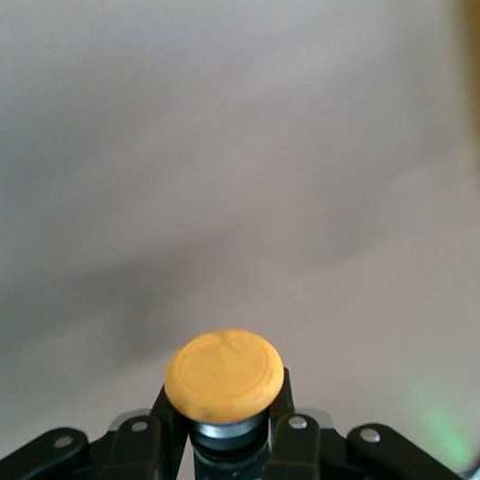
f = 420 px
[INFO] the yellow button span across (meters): 0.038
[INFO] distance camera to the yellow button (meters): 0.130
